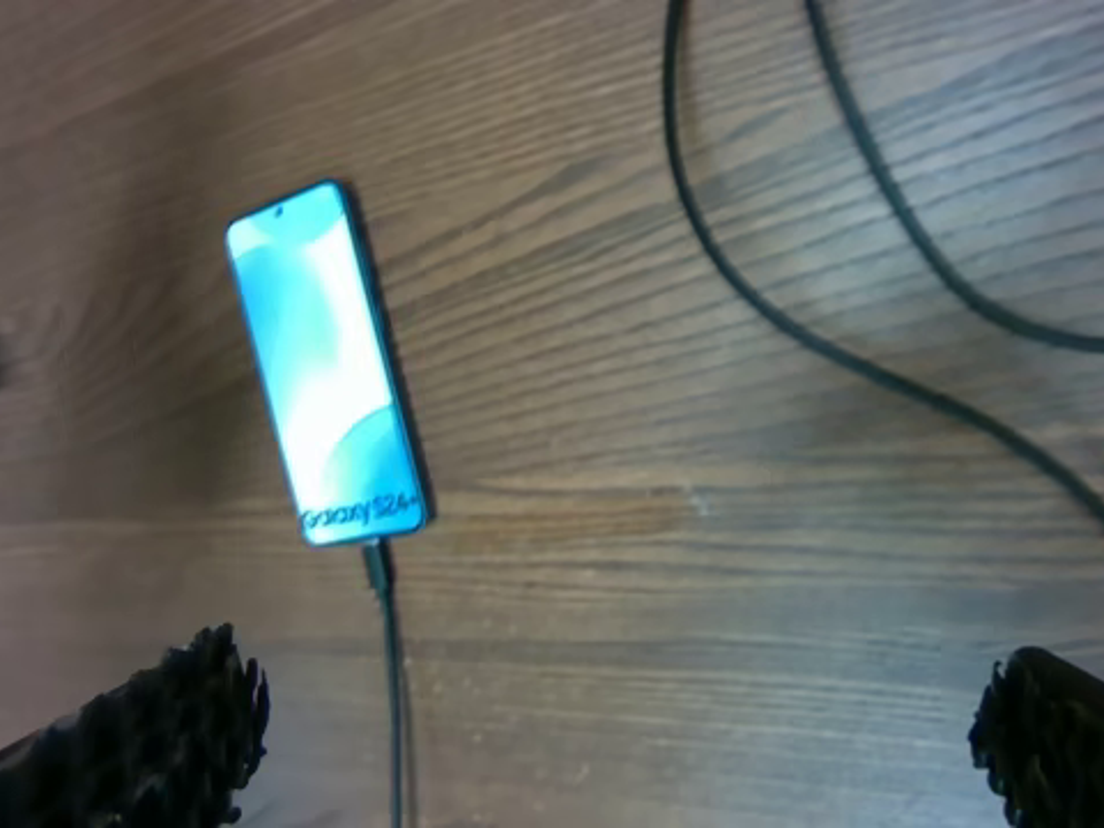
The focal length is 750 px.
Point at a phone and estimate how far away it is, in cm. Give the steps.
Location: (295, 249)
Edge pixels: (284, 198), (372, 537)
Size in pixels = sqrt((372 - 284)^2 + (537 - 198)^2) = 350 px
Actual size: about 15.7 cm
Depth = focal length * actual size / size in pixels = 750 * 15.7 / 350 = 33.6 cm
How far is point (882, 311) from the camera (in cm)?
25.6
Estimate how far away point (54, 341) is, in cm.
41.6
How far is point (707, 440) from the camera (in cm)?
28.5
